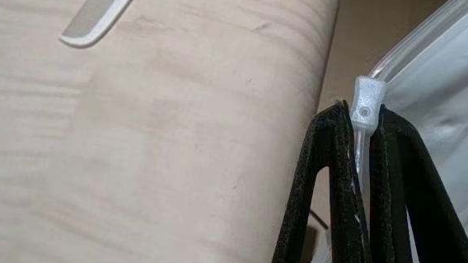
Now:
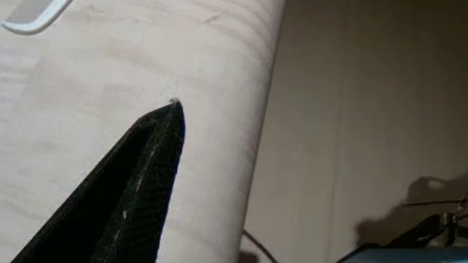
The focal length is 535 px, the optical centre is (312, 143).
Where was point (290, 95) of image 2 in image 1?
[353, 67]
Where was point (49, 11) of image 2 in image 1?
[102, 23]
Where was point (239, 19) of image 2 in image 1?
[289, 26]
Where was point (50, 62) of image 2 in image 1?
[103, 76]
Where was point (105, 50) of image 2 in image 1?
[155, 63]
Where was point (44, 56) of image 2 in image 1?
[97, 70]
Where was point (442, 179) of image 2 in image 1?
out of view
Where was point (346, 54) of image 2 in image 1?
[412, 24]
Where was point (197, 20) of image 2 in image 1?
[246, 28]
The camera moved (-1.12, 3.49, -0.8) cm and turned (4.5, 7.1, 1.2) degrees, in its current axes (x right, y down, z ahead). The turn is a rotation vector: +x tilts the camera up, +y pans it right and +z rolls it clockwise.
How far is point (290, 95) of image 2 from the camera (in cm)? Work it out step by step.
In image 1: (353, 67)
Lens distortion: small
With the camera's turn undone = (353, 67) rotated by (-4.5, -7.1, -1.2) degrees = (285, 109)
Shift in y = 109 - 95 = 14 px
Pixels from centre = 109 - 143 = -34 px
Depth = (focal length * move down - pixels from centre * move ahead) / shift = (535 * 3.49 - (-34) * (-0.8)) / 14 = (1867.15 - 27.2) / 14 = 1839.95 / 14 = 131.4 cm
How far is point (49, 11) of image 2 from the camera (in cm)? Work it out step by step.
In image 1: (102, 23)
Lens distortion: small
With the camera's turn undone = (102, 23) rotated by (-4.5, -7.1, -1.2) degrees = (23, 66)
Shift in y = 66 - 11 = 55 px
Pixels from centre = 66 - 143 = -77 px
Depth = (focal length * move down - pixels from centre * move ahead) / shift = (535 * 3.49 - (-77) * (-0.8)) / 55 = (1867.15 - 61.6) / 55 = 1805.55 / 55 = 32.8 cm
